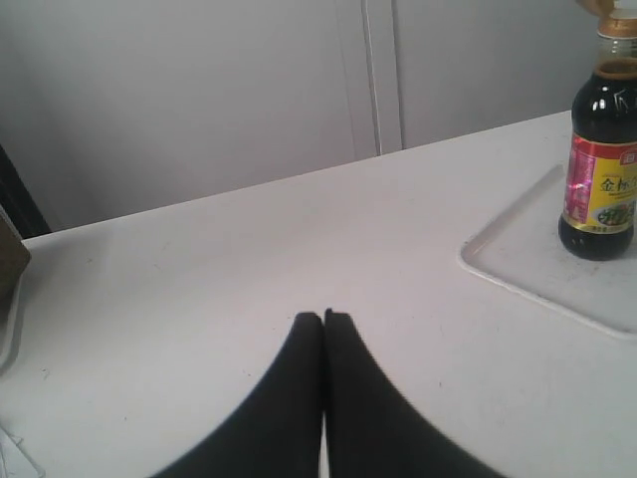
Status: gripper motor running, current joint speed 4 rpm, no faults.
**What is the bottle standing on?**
a white tray

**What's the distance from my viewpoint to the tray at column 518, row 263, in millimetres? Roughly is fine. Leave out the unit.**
505

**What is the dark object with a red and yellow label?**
a bottle of dark liquid

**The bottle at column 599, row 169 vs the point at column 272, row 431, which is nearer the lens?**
point at column 272, row 431

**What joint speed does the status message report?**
4 rpm

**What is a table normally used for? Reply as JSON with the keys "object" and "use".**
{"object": "table", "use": "holding things on a flat surface"}

